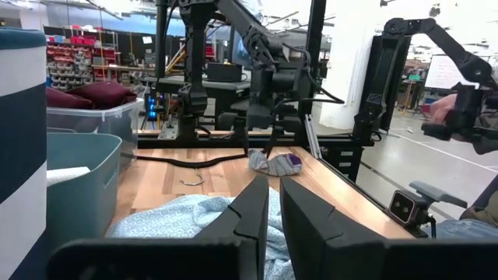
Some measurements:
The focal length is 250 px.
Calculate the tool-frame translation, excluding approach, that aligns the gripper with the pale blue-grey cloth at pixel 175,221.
Move 10.6 centimetres left and 14.7 centimetres down.
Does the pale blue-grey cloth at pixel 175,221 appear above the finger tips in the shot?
No.
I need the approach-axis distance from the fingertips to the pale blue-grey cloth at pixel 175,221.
The pale blue-grey cloth at pixel 175,221: 16.6 centimetres.
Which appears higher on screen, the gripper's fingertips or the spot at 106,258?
In the photo, the gripper's fingertips appear higher than the spot at 106,258.
